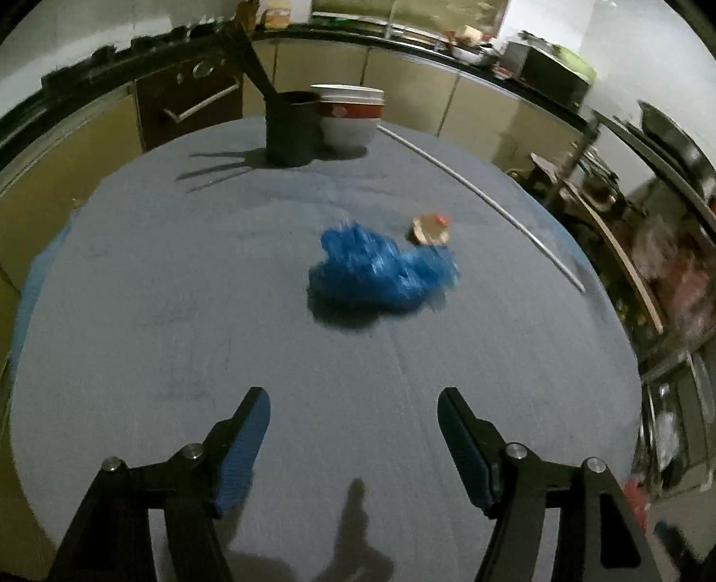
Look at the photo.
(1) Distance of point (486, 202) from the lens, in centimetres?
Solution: Roughly 42.8 centimetres.
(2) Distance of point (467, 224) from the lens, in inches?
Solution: The camera is 14.5 inches from point (467, 224).
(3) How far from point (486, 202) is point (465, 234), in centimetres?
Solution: Close to 12.5 centimetres.
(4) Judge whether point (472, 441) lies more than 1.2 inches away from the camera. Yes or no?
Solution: yes
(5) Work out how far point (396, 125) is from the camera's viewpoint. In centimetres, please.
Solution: Somewhere near 57.0 centimetres.
